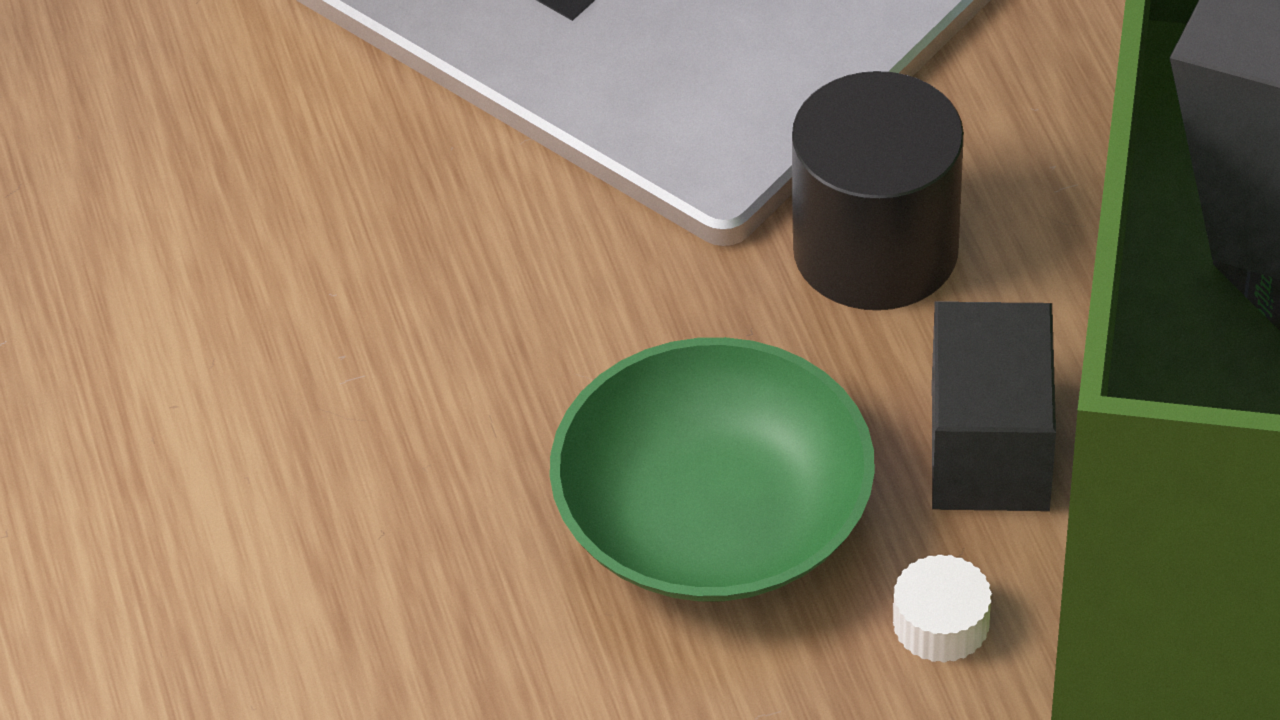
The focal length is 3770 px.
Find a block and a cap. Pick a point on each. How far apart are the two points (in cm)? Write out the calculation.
Block: pixel (993, 406), depth ≈ 108.1 cm
Cap: pixel (942, 608), depth ≈ 106.8 cm
Gap in the image plane ≈ 5.9 cm
Depth gap = 108.1 - 106.8 = 1.3 cm
Distance = sqrt(gap in the image plane^2 + depth gap^2) = sqrt(5.9^2 + 1.3^2) = 6.0 cm
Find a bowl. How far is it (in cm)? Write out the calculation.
Position in the image: (712, 468)
Edge pixels: (550, 474), (873, 463)
Apparent size = sqrt((873 - 550)^2 + (474 - 463)^2) = 323 px
Physical size ≈ 9.3 cm
Depth = focal length * physical size / apparent size = 3770 * 9.3 / 323 = 108.5 cm
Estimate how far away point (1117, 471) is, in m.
0.930
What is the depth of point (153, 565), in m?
1.105
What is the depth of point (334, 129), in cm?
121.1
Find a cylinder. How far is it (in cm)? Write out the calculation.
Position in the image: (876, 189)
Edge pixels: (878, 71), (878, 309)
Apparent size = 309 - 71 = 238 px
Physical size ≈ 7.2 cm
Depth = focal length * physical size / apparent size = 3770 * 7.2 / 238 = 114.1 cm
